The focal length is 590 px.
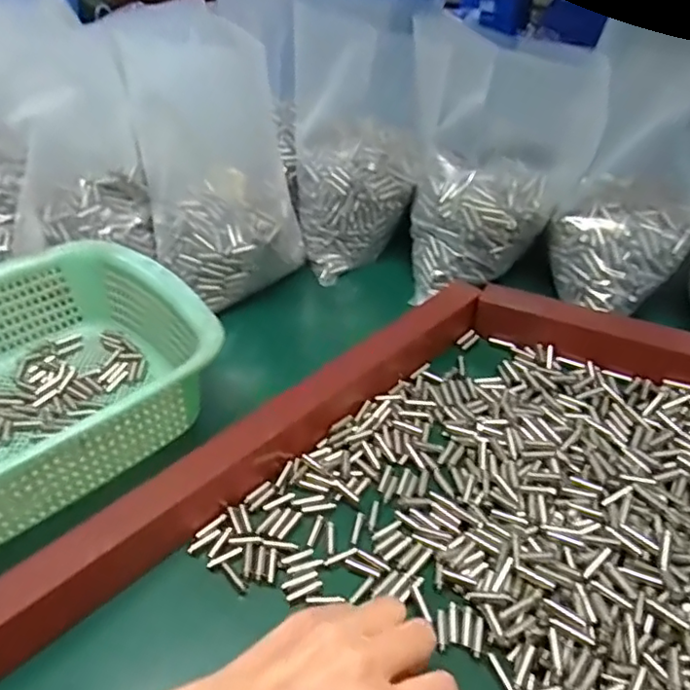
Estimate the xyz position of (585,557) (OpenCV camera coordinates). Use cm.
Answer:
(13.0, 11.5, 32.3)

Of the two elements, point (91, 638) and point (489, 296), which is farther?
point (489, 296)

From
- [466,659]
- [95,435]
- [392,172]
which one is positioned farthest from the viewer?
[392,172]

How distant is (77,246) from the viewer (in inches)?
19.20

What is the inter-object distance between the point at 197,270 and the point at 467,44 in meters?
0.27

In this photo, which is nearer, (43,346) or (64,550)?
(64,550)

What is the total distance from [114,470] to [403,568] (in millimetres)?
187

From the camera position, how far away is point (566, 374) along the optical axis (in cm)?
44.2

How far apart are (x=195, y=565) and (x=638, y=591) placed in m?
0.24

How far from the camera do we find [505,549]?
33.0cm

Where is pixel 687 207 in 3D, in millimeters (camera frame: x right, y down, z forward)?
(262, -105, 456)

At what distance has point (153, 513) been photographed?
33.0 centimetres

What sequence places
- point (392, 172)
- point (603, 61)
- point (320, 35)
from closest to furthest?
point (603, 61), point (320, 35), point (392, 172)

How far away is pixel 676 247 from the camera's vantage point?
1.506ft

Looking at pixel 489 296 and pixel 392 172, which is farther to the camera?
pixel 392 172

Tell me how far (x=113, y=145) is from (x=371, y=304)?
0.917ft

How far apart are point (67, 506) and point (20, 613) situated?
0.255 feet

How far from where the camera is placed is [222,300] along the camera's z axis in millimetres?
519

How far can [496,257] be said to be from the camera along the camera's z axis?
1.679 feet

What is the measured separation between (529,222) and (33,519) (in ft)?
1.36

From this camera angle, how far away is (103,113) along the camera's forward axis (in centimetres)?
49.2

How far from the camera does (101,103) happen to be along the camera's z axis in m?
0.49

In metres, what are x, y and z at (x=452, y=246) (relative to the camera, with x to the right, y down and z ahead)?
(0.092, -0.085, 0.514)
